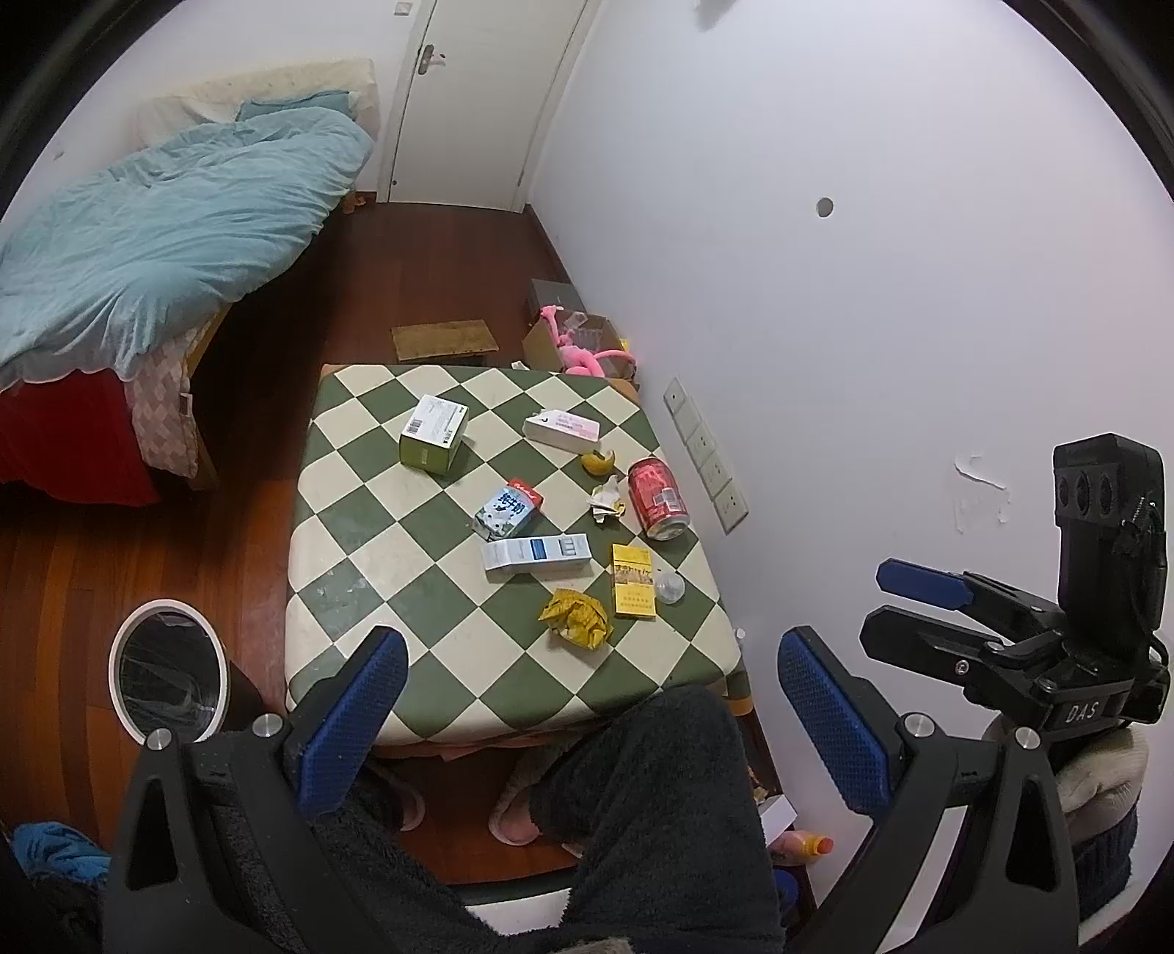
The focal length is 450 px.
Q1. I'm curious how wide the yellow snack wrapper is.
A1. Close to 2.9 inches.

Q2. Next: the yellow box or the yellow snack wrapper, which is closer to the camera?
A2. The yellow snack wrapper, I think.

Q3. Judging from the image, how far is the yellow box at 629,561 from the yellow snack wrapper at 572,614?
A3. Roughly 5.6 inches in a straight line.

